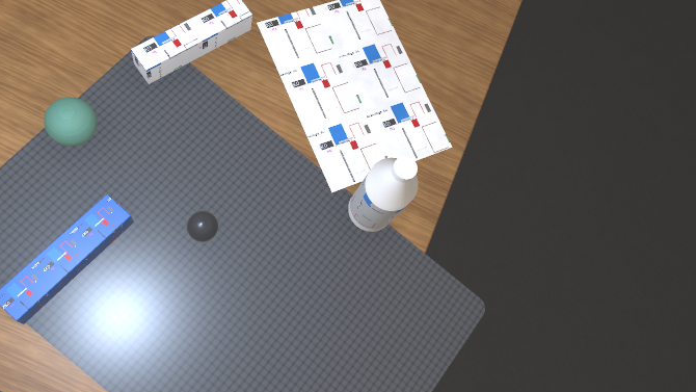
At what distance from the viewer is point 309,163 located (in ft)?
3.314

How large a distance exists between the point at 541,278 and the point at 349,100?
1.067 meters

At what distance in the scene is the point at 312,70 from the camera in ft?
3.461

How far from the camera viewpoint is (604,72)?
2.135 metres

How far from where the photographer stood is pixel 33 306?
852 mm

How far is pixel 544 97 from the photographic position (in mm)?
2065

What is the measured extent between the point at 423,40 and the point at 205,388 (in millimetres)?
633

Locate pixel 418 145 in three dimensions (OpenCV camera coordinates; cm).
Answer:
(11.0, -7.9, 105.3)

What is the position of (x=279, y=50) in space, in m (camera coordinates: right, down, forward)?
(-0.106, -0.227, 1.054)

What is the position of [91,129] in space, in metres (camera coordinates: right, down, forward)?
(-0.344, -0.090, 0.920)

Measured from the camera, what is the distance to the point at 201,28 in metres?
0.988

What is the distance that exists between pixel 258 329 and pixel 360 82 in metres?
0.409

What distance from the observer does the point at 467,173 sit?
194.0cm

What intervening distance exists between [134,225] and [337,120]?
0.333 metres

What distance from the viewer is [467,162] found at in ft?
6.397

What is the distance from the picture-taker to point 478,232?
1.894 m

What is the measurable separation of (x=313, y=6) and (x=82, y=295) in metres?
0.557

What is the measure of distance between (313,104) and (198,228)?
0.266 m
